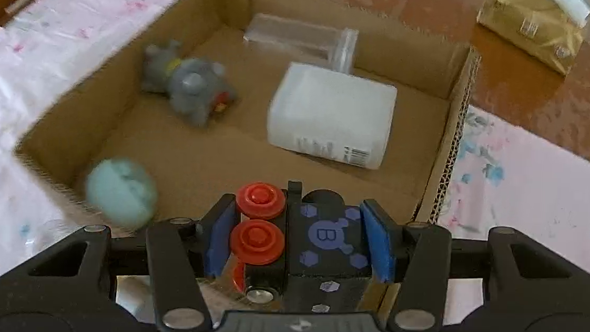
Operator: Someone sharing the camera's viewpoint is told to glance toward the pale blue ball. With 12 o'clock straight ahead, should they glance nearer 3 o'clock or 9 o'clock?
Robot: 9 o'clock
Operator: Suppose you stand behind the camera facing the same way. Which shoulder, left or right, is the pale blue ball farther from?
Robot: Right
